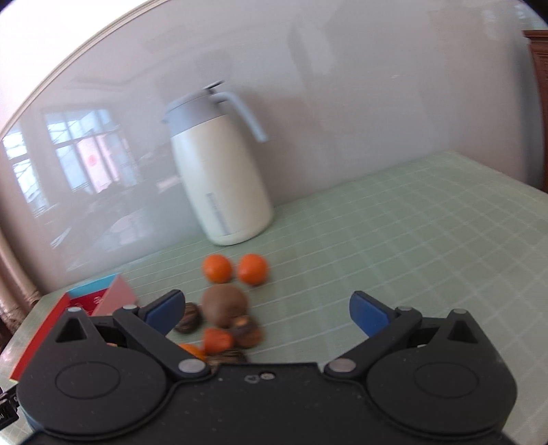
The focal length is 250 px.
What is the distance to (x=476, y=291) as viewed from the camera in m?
0.176

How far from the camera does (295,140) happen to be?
1.593 feet

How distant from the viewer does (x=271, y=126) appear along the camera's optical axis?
1.549 ft

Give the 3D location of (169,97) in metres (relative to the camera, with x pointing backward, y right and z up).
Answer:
(-0.436, -0.201, 0.274)

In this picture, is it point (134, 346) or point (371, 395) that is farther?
point (134, 346)

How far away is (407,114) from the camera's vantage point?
46.1cm

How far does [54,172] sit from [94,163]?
149mm

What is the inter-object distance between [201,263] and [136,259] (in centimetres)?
22.7

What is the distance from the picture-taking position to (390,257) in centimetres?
27.2

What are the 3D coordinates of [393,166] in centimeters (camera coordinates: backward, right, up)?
(-50.0, 27.3, 14.5)

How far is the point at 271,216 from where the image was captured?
457mm

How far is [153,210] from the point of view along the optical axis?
1.757 feet

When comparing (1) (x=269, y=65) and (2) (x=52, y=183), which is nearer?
(1) (x=269, y=65)

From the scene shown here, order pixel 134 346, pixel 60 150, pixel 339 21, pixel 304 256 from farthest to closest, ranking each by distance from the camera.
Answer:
pixel 60 150 → pixel 339 21 → pixel 304 256 → pixel 134 346

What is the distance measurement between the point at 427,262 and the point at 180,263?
1.304 ft

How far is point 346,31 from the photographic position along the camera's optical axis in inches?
15.21

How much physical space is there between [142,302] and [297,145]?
0.409m

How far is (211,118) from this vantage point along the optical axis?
36.2 cm

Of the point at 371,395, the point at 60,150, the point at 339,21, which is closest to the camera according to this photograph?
the point at 371,395

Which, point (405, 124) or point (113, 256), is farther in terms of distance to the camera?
point (113, 256)

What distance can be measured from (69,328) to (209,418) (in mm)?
64

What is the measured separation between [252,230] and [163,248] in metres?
0.241

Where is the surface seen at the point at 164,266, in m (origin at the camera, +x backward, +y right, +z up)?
(-0.460, -0.201, -0.065)
